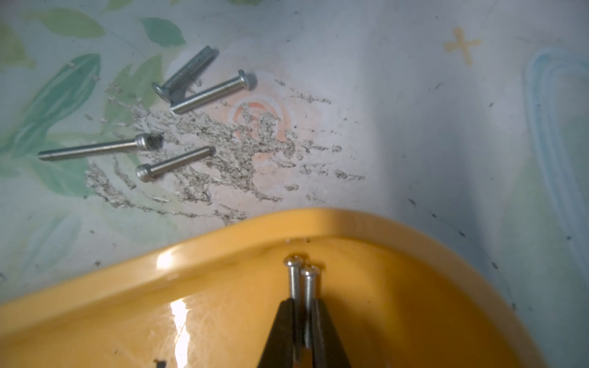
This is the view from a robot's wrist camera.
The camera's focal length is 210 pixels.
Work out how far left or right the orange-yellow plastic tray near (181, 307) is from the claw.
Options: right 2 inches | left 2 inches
left 2 inches
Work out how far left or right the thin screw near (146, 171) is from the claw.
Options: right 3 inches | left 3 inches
left 3 inches
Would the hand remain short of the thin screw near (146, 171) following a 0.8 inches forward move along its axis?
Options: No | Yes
Yes
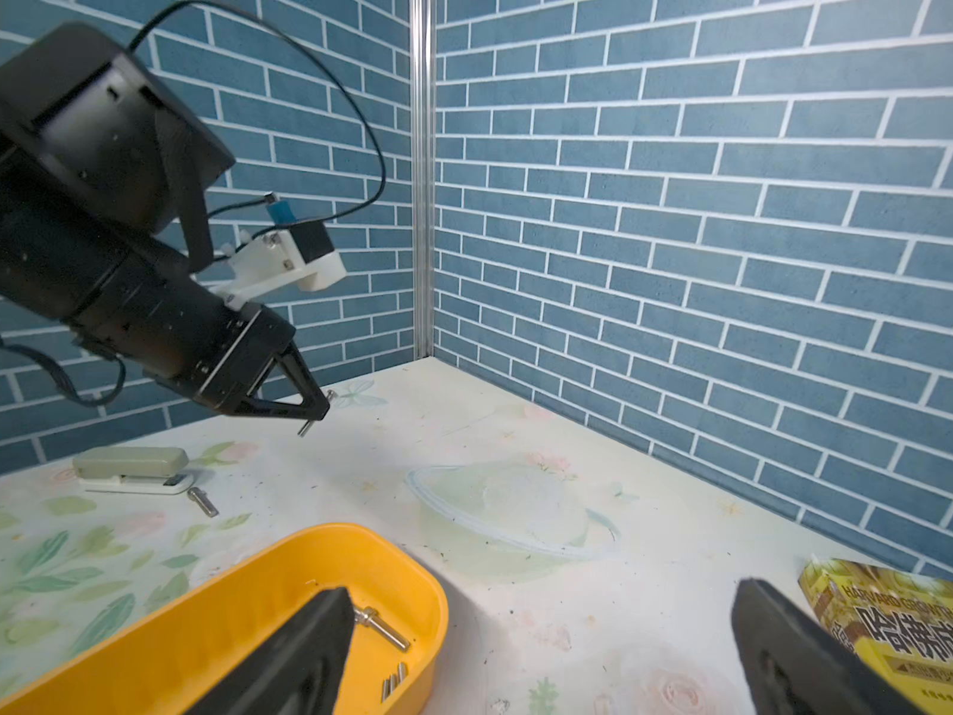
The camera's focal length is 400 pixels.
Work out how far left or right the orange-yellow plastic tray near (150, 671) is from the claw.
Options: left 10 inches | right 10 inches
left 10 inches
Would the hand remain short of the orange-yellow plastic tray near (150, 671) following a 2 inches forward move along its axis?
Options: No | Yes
Yes
